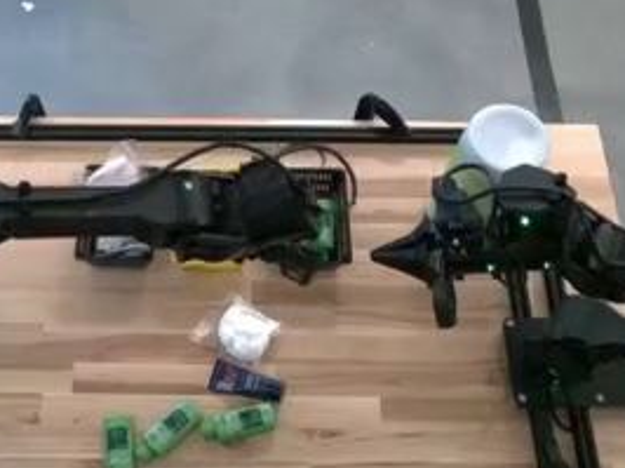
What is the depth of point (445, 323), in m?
0.829
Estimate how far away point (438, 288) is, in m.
0.810
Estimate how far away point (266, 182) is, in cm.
84.3
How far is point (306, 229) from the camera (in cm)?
75.0
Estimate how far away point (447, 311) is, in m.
0.810
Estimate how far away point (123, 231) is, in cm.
72.9
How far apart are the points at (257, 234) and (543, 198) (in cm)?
28.9
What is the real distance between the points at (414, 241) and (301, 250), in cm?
13.9
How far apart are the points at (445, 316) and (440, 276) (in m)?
0.044
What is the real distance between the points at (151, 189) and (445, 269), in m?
0.359
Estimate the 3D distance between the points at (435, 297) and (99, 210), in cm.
37.1
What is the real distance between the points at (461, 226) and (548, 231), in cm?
8.6
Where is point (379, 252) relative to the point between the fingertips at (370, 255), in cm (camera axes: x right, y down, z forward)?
0.9, -0.3, -1.2
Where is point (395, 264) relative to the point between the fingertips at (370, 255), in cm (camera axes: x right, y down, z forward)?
2.8, 1.1, -1.3
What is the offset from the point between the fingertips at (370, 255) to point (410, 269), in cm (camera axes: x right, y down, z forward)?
4.3, 1.7, -1.9
